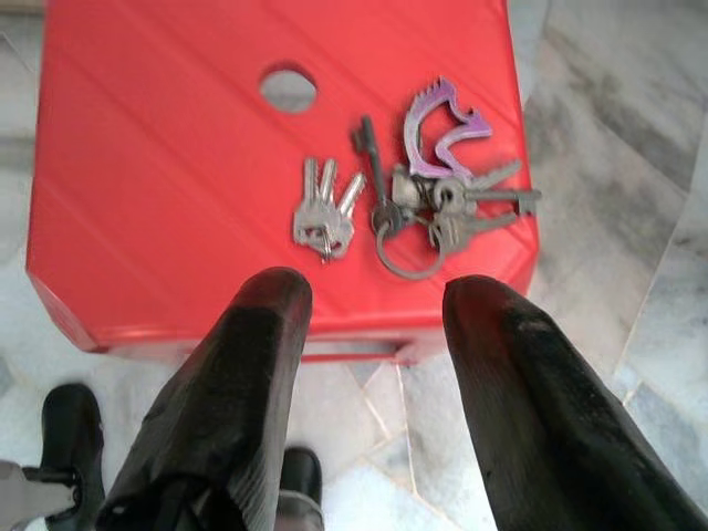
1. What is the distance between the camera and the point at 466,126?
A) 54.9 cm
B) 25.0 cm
B
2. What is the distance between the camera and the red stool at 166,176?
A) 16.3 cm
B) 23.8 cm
B
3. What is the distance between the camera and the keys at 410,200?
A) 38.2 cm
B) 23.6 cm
B
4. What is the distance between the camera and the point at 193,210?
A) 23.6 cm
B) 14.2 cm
A
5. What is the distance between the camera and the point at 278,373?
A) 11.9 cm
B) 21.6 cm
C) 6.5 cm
C
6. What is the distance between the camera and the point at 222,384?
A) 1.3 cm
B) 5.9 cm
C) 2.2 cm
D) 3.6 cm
B
